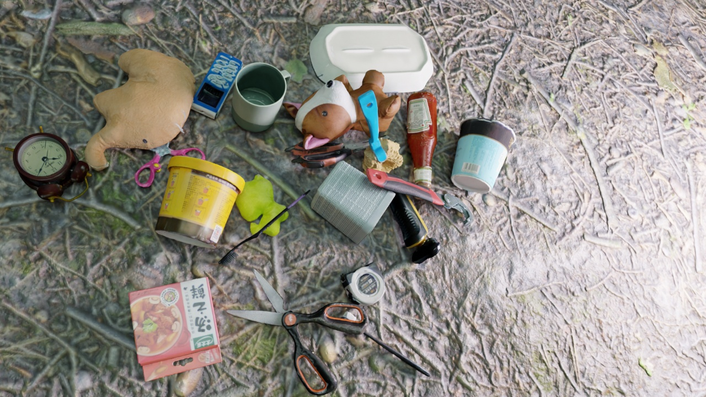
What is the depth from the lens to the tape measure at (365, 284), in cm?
85.5
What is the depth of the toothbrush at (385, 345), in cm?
84.3
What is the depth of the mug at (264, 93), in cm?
87.1
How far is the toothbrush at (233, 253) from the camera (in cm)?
82.2
